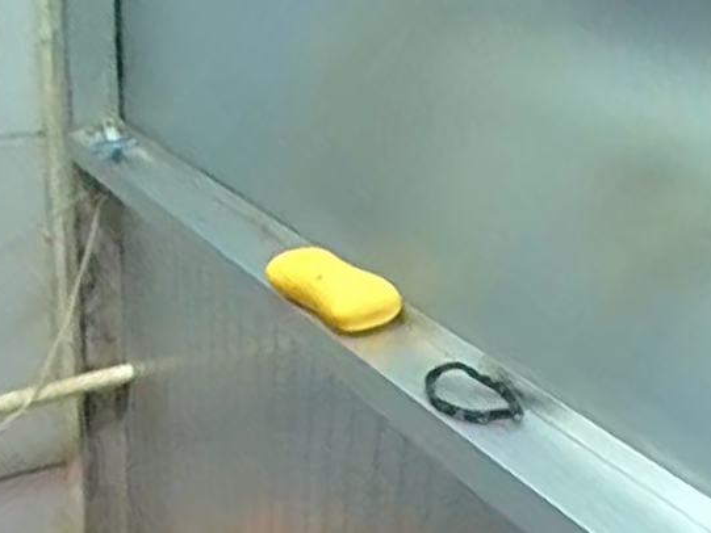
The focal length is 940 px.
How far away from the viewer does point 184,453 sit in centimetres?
117.5

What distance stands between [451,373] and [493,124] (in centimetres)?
62.1

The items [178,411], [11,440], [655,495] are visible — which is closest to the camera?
[655,495]

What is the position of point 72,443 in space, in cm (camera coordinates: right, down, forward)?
(-32.2, 20.1, 107.7)

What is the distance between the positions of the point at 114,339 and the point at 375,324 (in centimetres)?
59.6

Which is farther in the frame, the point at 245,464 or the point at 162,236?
the point at 245,464

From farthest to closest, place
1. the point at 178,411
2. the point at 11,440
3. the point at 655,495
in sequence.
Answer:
the point at 178,411 > the point at 11,440 > the point at 655,495

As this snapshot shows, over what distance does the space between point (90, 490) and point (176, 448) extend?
11.2 centimetres

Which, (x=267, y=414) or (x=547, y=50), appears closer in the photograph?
(x=547, y=50)

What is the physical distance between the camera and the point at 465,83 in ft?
3.520

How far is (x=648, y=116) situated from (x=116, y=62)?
57.7 centimetres

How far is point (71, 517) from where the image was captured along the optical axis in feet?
3.727

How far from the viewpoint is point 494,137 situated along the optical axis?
1079 mm

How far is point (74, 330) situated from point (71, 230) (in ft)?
0.364

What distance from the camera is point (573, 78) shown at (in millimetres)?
1031

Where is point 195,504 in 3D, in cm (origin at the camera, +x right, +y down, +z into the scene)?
(-20.5, 30.6, 120.8)

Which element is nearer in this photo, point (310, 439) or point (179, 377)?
point (179, 377)

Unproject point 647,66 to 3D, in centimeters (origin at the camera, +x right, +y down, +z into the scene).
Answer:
(31.7, -21.8, 101.4)

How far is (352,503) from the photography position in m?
1.230

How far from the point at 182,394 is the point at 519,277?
0.422 m

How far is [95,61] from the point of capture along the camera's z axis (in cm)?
99.5

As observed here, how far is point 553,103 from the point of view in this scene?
103.7 centimetres

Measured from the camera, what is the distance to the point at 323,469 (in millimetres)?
1230
